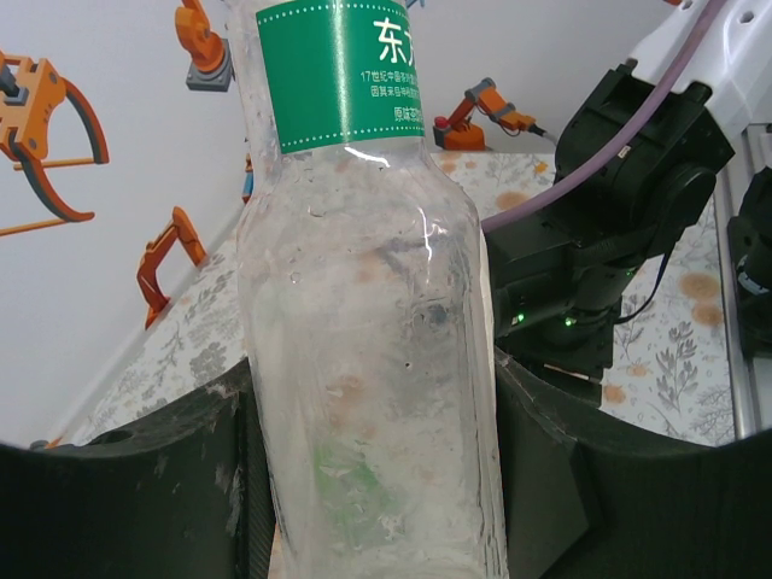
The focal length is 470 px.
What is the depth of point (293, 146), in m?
0.094
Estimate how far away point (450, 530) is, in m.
0.102
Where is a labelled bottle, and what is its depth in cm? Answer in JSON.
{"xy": [362, 302], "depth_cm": 9.0}
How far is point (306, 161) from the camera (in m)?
0.094
